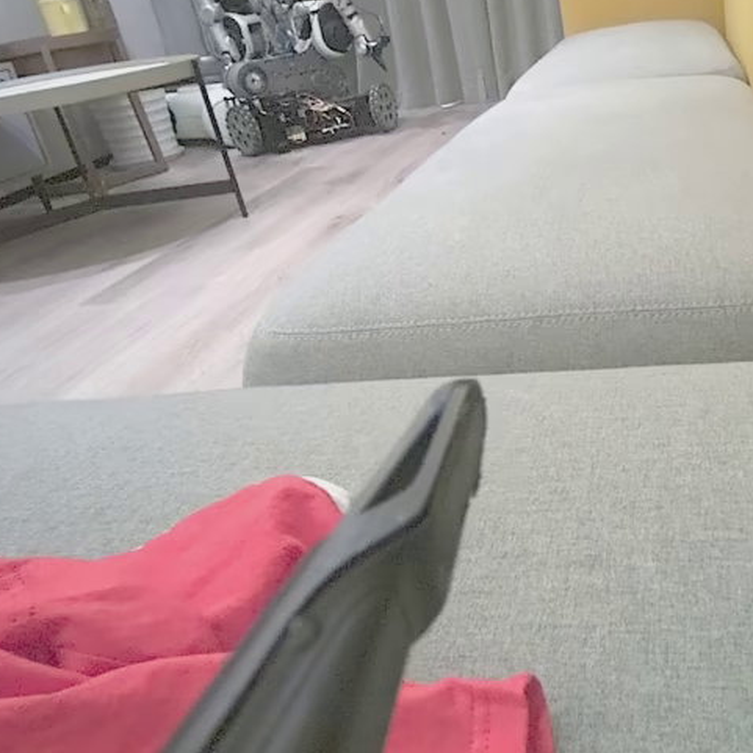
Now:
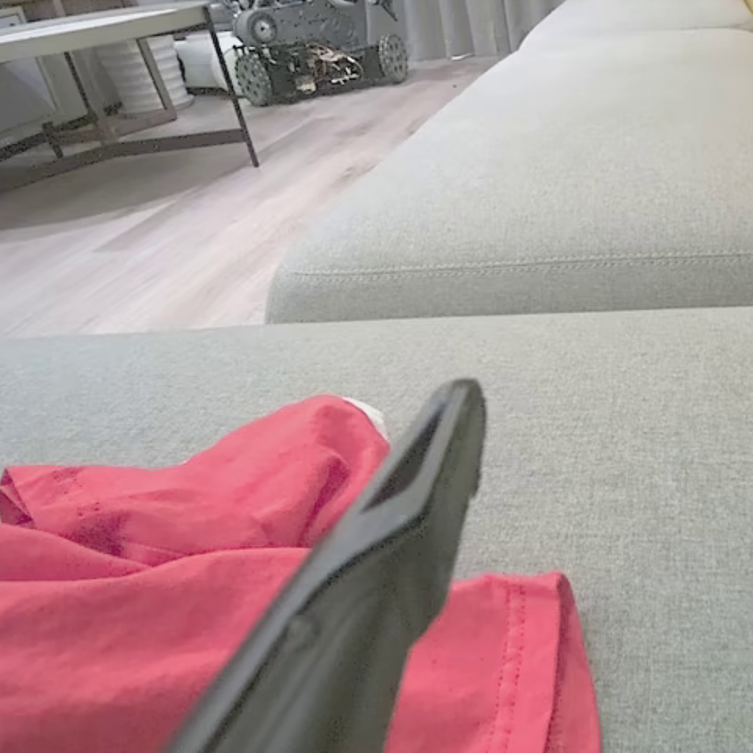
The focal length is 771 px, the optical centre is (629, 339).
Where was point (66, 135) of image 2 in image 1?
[56, 188]
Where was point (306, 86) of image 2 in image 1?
[296, 136]
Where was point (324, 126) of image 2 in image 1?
[314, 175]
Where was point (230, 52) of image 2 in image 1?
[221, 104]
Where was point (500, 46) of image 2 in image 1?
[488, 93]
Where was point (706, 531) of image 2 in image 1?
[688, 618]
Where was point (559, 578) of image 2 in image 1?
[528, 680]
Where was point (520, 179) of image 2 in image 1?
[503, 232]
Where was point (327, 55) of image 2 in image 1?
[318, 105]
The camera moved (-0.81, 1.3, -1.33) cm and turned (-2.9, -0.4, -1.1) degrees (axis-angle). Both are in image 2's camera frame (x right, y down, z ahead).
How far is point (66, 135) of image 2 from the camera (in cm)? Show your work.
Match in image 1: (56, 188)
Lens distortion: too large to triangulate
Depth ≈ 276.5 cm
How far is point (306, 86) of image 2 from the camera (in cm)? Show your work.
Match in image 1: (296, 136)
Lens distortion: small
Corrected for the turn = (296, 136) rotated by (2.9, 0.4, 1.1) degrees = (302, 88)
Parallax in x = 302 − 306 = -4 px, too small to triangulate
Depth ≈ 317.2 cm
